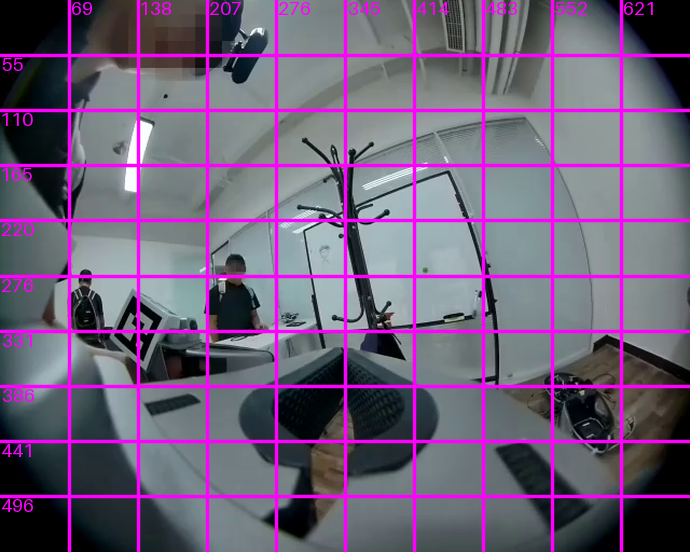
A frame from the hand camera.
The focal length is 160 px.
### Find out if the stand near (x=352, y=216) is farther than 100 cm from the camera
no

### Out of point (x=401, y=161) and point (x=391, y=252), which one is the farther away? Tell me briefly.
Point (x=401, y=161).

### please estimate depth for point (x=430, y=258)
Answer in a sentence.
I'd say 87.7 cm.

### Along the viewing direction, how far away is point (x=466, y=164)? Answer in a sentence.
That's 103.6 cm.

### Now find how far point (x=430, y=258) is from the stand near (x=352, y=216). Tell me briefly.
About 59.3 cm, straight-line.

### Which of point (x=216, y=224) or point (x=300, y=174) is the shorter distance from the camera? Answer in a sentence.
It looks like point (x=300, y=174) is nearer.

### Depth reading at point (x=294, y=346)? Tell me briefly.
Depth: 162.6 cm.

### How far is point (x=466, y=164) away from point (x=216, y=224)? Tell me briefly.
About 403.6 cm, straight-line.

